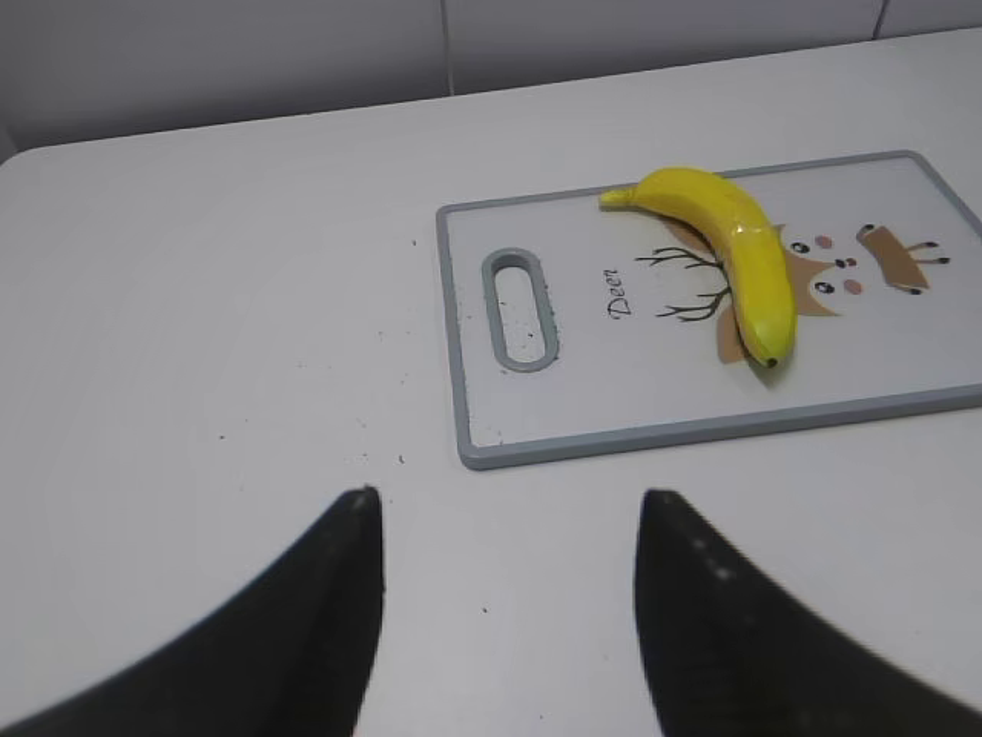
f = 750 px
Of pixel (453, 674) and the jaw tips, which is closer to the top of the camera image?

The jaw tips.

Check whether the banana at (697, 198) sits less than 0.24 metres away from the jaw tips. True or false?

False.

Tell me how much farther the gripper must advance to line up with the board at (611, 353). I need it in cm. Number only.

33

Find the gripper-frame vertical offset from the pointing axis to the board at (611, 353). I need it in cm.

down 9

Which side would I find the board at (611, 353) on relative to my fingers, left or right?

right

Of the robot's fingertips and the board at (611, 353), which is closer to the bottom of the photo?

The robot's fingertips.

